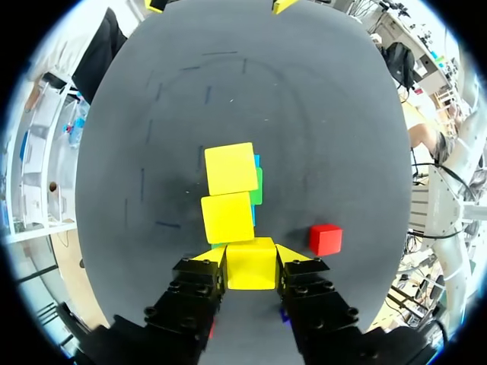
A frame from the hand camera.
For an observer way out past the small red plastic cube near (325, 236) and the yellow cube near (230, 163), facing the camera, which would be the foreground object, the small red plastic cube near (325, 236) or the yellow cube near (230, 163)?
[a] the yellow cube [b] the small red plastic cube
[b]
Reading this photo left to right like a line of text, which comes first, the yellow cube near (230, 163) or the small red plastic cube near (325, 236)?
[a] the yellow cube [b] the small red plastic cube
[a]
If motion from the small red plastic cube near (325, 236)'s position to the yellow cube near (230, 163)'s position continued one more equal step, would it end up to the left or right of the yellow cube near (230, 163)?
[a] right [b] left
[b]
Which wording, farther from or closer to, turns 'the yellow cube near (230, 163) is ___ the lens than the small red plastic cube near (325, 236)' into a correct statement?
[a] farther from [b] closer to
[b]
